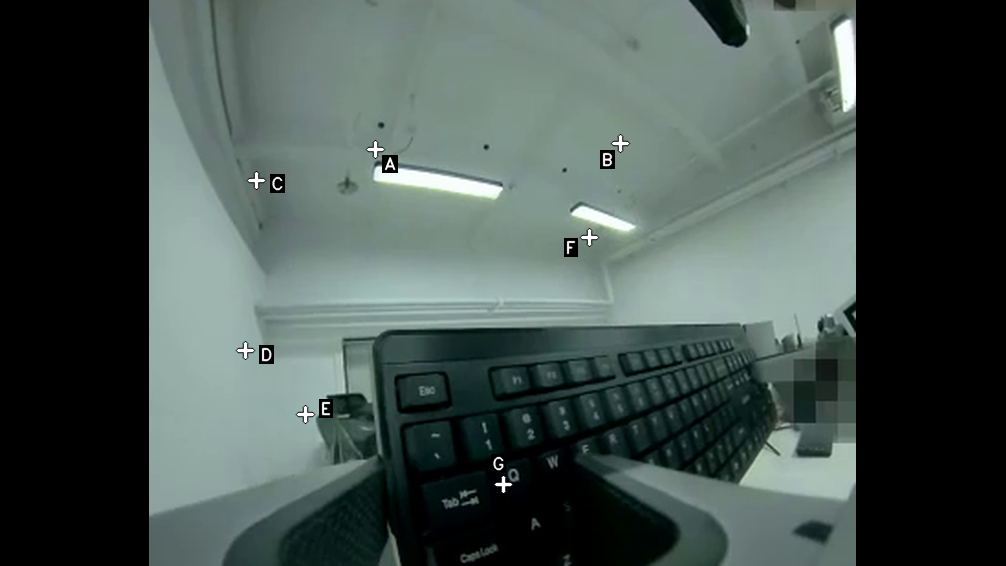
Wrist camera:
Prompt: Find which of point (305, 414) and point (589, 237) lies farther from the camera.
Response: point (589, 237)

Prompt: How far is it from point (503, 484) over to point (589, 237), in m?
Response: 5.37 meters

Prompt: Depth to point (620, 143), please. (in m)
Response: 3.67 meters

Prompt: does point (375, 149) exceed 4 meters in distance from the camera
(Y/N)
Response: N

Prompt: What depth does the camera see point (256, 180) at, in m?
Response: 2.28 meters

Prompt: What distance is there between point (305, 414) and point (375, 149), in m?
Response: 3.07 meters

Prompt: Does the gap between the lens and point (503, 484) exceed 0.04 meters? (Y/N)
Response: Y

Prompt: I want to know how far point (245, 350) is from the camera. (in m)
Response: 1.85 meters

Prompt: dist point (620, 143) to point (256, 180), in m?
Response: 4.49 meters

